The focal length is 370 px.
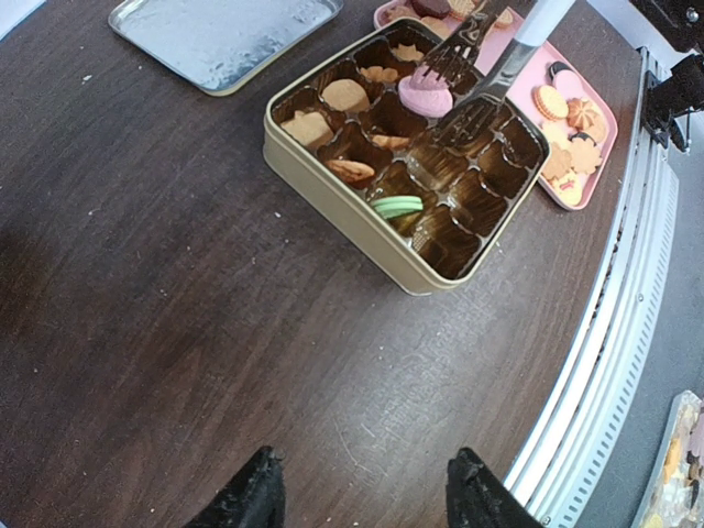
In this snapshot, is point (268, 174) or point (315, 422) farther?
point (268, 174)

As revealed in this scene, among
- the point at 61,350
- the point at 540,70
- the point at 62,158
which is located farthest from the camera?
the point at 540,70

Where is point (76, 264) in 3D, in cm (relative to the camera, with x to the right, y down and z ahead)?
(-21.6, -0.8, 22.4)

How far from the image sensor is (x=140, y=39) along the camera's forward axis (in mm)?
262

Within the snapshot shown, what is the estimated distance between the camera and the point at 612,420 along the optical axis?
0.322 meters

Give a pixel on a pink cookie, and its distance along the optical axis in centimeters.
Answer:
(424, 97), 25.5 centimeters

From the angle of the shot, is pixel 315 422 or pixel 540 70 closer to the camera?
pixel 315 422

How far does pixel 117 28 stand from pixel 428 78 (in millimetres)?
308

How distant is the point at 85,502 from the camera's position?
0.192 m

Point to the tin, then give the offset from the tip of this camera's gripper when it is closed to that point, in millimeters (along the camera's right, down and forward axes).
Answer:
[330, 209], offset (-23, -100, 167)

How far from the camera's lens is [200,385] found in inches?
9.30

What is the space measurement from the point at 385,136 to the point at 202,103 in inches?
6.21

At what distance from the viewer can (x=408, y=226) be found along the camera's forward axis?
0.836 ft

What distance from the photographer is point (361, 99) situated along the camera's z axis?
265mm

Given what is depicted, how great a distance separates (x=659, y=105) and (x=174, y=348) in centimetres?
75.8

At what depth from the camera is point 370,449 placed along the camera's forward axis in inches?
10.17

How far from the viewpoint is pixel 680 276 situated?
40.1cm

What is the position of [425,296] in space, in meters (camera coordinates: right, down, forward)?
(0.050, 0.017, 0.291)

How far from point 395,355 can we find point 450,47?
230 mm
